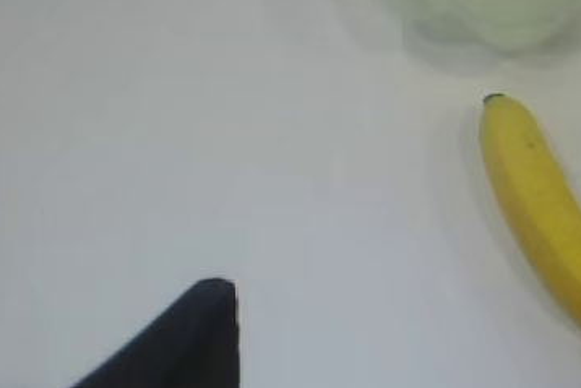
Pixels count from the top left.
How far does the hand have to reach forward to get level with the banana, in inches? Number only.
10.0
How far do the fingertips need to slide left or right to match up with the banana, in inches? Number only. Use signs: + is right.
2.7
